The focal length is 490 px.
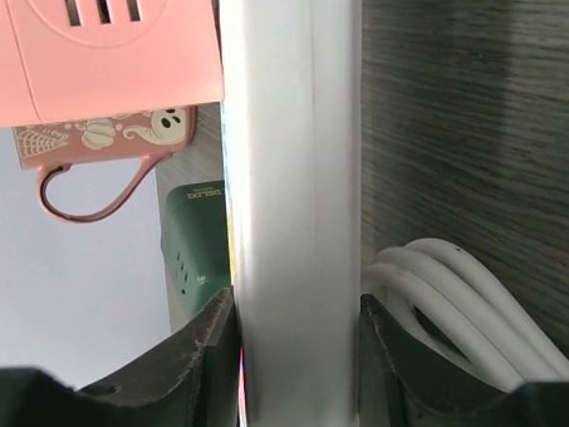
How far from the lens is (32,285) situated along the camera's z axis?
1.840 feet

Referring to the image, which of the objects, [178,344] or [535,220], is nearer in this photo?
[178,344]

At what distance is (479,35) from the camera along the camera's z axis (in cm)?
13.9

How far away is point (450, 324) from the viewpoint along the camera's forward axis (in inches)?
4.99

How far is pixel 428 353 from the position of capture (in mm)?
92

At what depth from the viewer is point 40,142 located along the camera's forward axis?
0.321m

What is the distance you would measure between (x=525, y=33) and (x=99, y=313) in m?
0.591

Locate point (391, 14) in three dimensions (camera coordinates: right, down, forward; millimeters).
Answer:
(37, -68, 170)

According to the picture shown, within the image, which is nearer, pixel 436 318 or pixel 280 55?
pixel 280 55

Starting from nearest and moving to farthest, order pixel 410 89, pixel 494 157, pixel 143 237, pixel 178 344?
pixel 178 344
pixel 494 157
pixel 410 89
pixel 143 237

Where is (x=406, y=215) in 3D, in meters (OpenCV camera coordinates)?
(0.045, 0.001, 0.179)

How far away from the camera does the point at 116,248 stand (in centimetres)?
59.0

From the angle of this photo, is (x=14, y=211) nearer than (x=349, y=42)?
No

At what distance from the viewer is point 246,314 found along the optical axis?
11.7 centimetres

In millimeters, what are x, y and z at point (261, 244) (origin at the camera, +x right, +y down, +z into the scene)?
(-5, 7, 113)

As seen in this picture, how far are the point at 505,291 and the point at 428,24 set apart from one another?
8.6cm

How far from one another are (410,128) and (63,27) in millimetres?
109

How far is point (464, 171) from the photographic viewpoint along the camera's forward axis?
0.151m

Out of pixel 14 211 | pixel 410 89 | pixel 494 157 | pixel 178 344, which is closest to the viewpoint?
pixel 178 344

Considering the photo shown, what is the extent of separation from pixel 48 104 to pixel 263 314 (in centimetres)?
7.0

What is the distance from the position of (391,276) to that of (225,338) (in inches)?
2.41

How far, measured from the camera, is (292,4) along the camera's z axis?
10.4 centimetres
